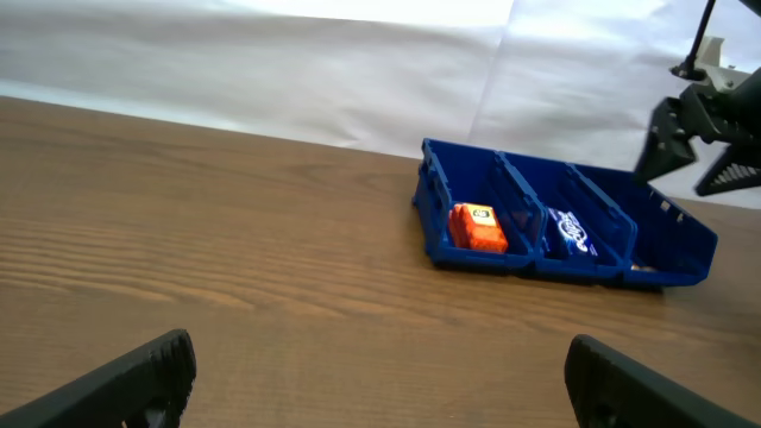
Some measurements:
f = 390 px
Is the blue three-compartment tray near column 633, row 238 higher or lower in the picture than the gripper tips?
higher
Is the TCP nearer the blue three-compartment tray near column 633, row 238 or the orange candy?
orange candy
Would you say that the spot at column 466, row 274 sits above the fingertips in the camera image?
yes
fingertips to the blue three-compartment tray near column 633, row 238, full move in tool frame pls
24.6 cm to the right, 12.0 cm down and 28.2 cm forward
